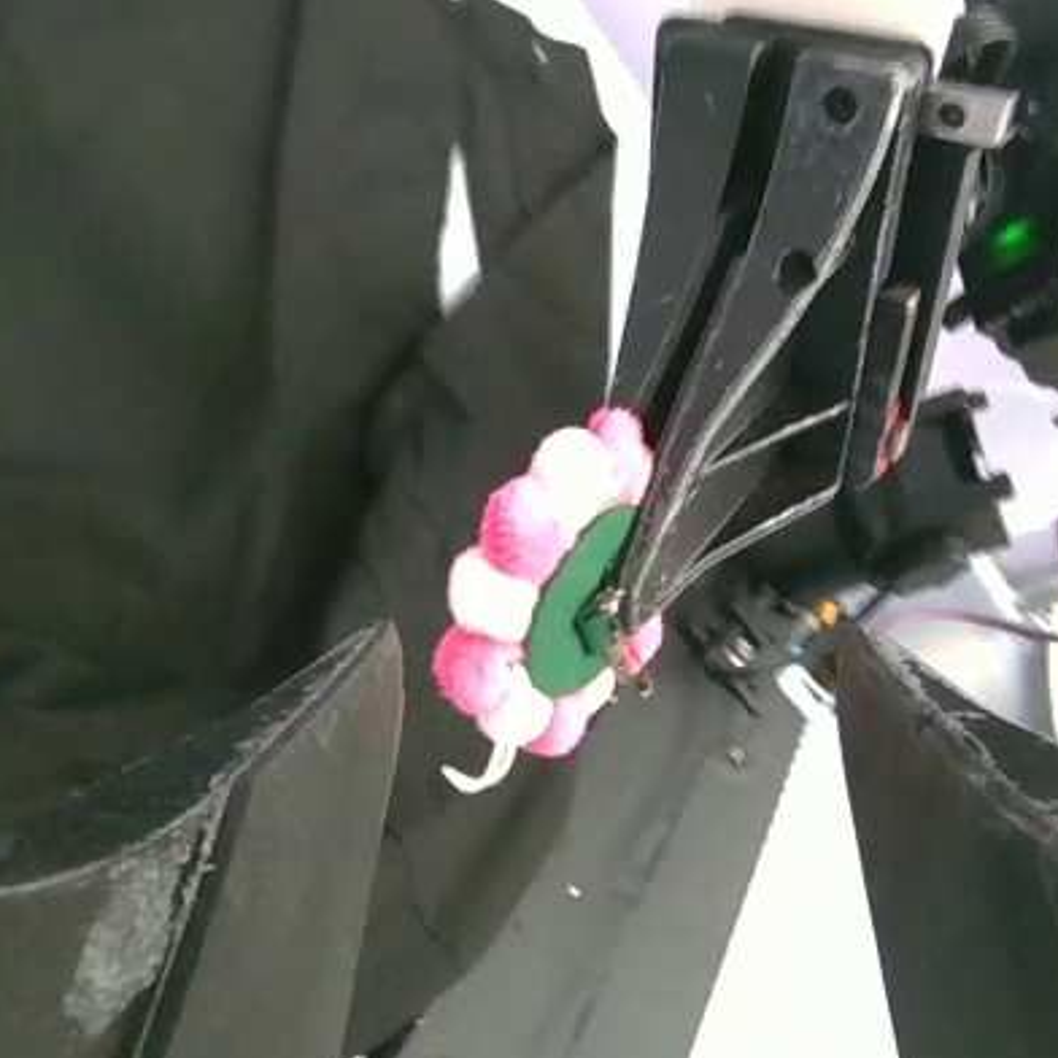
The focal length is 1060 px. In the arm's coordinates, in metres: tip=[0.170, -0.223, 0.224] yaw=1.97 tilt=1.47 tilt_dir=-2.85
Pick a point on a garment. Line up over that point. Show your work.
Garment: pixel (122, 414)
Where the gripper would land: (39, 887)
Gap right in the image ≈ -0.014 m (as if seen from straight overhead; perspective puts the point's pixel right of the landing spot)
Gap up in the image ≈ 0.148 m
Image right, in the arm's axes = (cos(yaw), sin(yaw)) = (cos(1.97), sin(1.97)) = (-0.389, 0.921)
Image up, in the arm's axes = (-sin(yaw), cos(yaw)) = (-0.921, -0.389)
Move = gap right × image right + gap up × image up = -0.014 × (-0.389, 0.921) + 0.148 × (-0.921, -0.389) = (-0.131, -0.070) m
Goal = tip + move = (0.170, -0.223) + (-0.131, -0.070) = (0.039, -0.293) m
Length of the move = √((-0.131)² + (-0.070)²) = 0.149 m
Already lined up (within 0.02 m)? 0.149 ≥ 0.02, so no
